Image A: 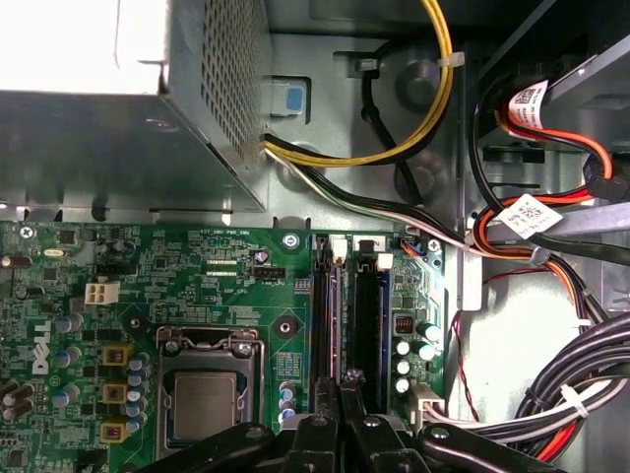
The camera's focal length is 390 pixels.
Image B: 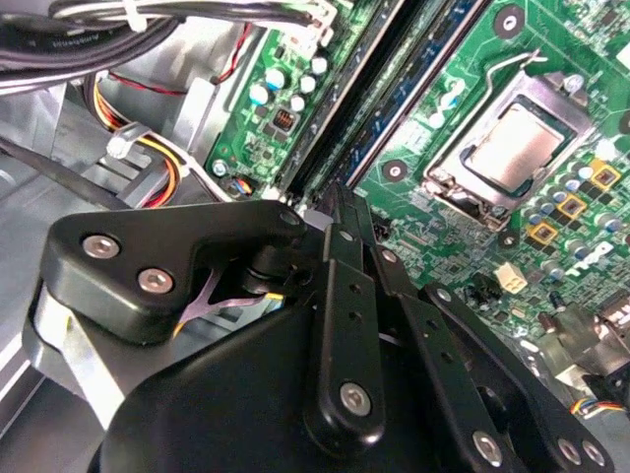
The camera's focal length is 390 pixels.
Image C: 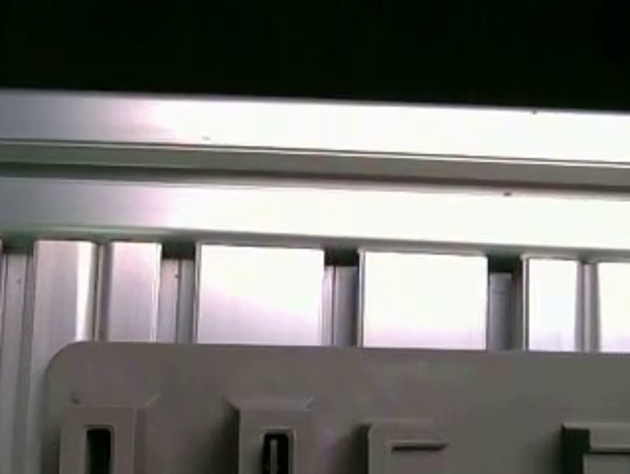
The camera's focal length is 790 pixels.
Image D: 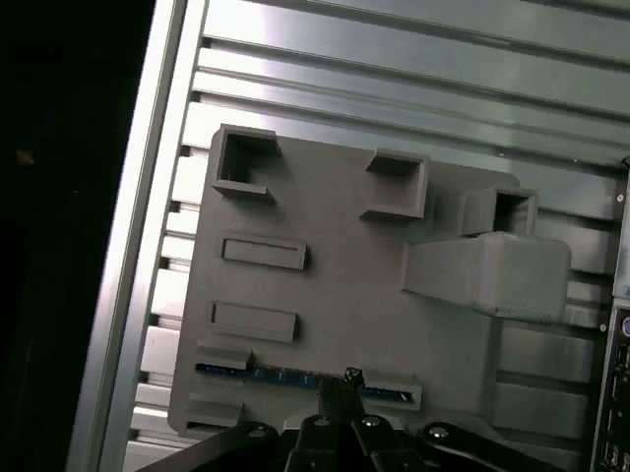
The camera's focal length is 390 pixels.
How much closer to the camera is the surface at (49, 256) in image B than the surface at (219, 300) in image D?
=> 0.190 m.
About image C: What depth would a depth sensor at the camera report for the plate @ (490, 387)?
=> 0.185 m.
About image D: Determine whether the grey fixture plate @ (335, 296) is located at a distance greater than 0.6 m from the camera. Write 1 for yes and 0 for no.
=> 0
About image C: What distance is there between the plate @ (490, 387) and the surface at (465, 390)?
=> 0.006 m.
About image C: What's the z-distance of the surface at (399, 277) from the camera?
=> 0.193 m.
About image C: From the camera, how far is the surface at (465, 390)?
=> 0.184 m.
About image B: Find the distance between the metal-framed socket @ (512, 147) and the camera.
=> 0.174 m.
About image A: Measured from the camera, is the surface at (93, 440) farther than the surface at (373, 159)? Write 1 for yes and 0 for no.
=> 1
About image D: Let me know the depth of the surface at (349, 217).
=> 0.264 m.
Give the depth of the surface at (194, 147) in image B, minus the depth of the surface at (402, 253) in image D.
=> -0.070 m.
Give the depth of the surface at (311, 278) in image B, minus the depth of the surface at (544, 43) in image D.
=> -0.169 m.
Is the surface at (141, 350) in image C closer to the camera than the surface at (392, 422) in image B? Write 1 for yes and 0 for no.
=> 0
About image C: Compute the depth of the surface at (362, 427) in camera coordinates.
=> 0.178 m.
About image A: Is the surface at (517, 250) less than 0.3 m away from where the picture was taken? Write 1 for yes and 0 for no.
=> 1
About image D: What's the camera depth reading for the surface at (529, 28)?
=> 0.282 m.
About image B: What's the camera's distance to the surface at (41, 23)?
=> 0.107 m.
